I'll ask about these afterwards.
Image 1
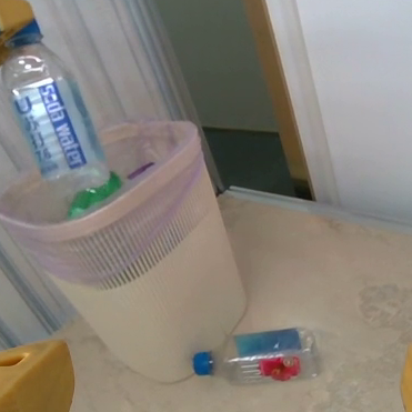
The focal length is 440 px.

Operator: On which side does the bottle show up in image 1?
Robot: Right.
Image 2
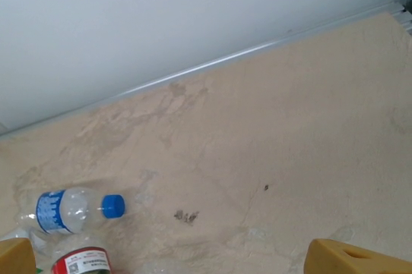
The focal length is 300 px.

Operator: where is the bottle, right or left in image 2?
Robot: Left.
